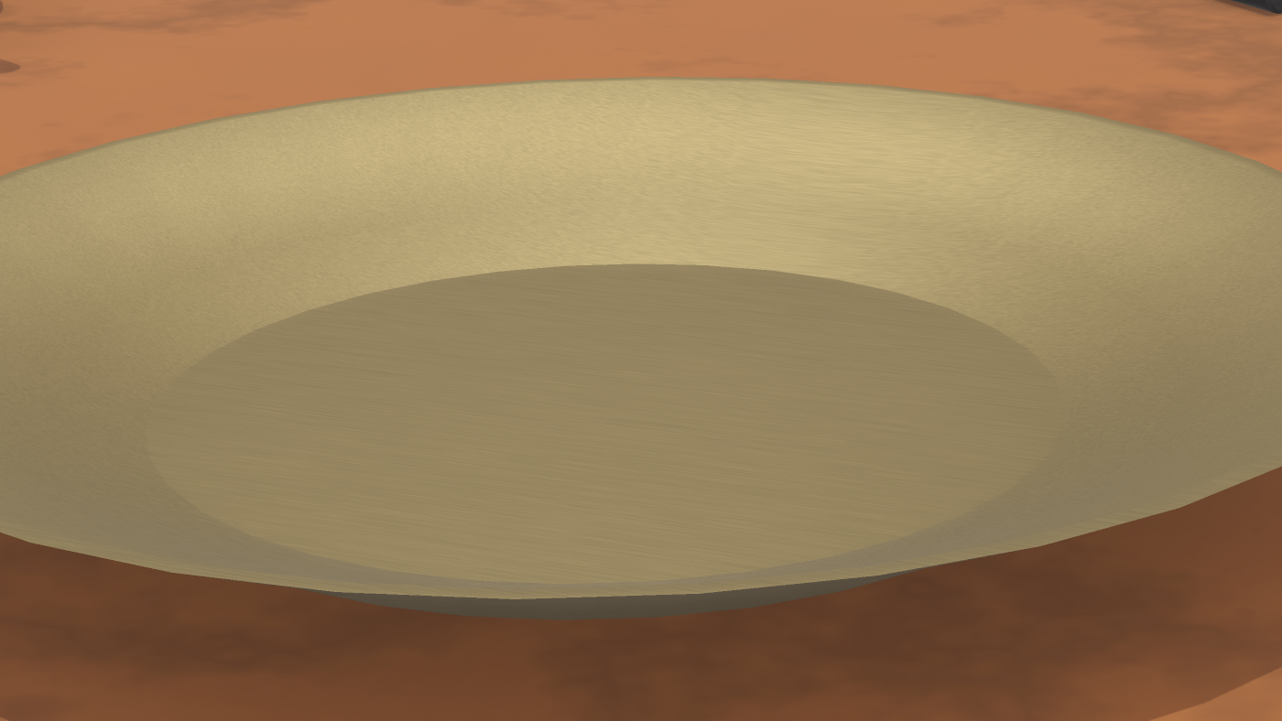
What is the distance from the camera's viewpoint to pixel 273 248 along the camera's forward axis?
55.1 centimetres

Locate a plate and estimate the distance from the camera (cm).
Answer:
(628, 340), 51.7 cm

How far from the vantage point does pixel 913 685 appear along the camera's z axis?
399 millimetres

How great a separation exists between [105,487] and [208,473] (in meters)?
0.02

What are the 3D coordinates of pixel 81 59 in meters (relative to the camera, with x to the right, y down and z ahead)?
(-0.131, -0.070, 0.731)

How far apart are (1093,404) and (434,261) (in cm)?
13.3

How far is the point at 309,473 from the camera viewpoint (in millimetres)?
464

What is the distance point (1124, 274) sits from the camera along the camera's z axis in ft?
1.71

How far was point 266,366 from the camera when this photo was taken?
510 mm

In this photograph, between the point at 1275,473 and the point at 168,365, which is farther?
the point at 168,365

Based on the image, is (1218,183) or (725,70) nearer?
(1218,183)

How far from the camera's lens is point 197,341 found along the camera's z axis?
1.703 feet

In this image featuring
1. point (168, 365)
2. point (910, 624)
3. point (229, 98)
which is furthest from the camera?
point (229, 98)

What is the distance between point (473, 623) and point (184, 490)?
6.0 centimetres

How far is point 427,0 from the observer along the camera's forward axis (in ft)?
2.56

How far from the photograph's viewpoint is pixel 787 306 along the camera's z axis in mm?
532

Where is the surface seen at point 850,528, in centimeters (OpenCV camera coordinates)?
(2.9, 2.4, 43.8)

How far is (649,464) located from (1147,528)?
7.4cm
